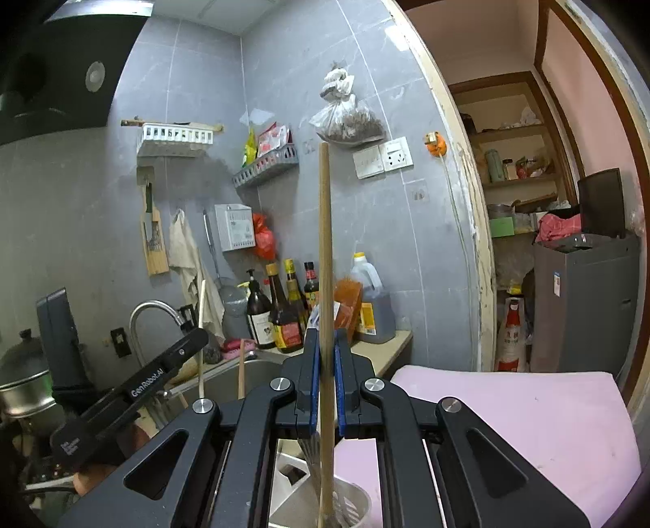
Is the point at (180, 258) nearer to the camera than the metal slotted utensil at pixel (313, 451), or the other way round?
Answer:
metal slotted utensil at pixel (313, 451)
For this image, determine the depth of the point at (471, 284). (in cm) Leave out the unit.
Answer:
57.0
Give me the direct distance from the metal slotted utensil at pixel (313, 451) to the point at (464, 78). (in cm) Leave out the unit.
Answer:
221.9
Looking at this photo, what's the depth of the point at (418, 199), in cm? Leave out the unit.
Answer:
60.9
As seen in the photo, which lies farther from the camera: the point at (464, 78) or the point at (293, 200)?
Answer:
point at (464, 78)
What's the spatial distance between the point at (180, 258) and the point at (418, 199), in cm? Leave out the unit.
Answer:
70.0
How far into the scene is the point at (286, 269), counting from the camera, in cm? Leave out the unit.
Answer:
85.7
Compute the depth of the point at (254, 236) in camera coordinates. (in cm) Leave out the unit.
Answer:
86.5
